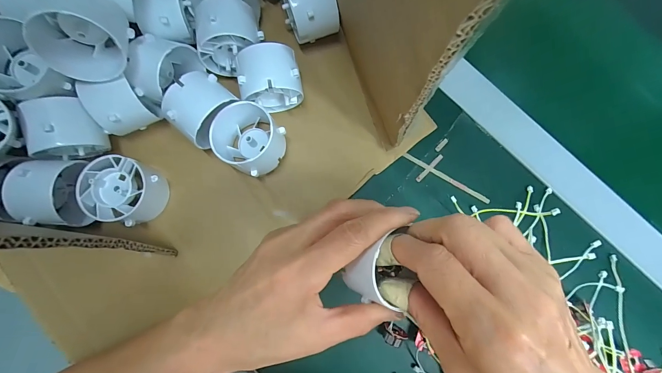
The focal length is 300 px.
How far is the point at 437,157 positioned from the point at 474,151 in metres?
0.036

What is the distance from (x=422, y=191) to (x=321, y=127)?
0.108 metres

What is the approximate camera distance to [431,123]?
0.272 metres

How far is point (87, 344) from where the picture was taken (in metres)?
0.240

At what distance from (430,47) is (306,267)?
61.1cm

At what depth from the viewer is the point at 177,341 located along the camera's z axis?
178 millimetres

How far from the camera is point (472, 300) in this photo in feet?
0.408

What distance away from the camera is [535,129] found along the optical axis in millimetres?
284

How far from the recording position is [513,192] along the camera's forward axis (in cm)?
27.7

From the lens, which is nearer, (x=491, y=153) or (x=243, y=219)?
(x=243, y=219)

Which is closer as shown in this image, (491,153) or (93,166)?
(93,166)

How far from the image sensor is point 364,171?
0.874 ft

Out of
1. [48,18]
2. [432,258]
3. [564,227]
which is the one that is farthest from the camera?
[564,227]

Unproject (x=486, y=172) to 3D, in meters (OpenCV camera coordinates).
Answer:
(0.144, -0.013, 0.280)

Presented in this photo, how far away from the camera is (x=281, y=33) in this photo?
27.0 centimetres

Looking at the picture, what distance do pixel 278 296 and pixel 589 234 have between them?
0.291 meters

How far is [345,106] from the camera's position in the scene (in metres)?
0.268

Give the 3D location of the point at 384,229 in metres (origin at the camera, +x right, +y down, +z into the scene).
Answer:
(0.029, 0.023, 0.163)

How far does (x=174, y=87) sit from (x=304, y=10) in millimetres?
112

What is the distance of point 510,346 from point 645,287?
0.265 meters

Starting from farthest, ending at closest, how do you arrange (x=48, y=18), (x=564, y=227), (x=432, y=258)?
(x=564, y=227) → (x=48, y=18) → (x=432, y=258)

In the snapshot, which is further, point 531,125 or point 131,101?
point 531,125

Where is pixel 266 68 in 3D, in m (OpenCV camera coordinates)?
(-0.047, -0.086, 0.221)
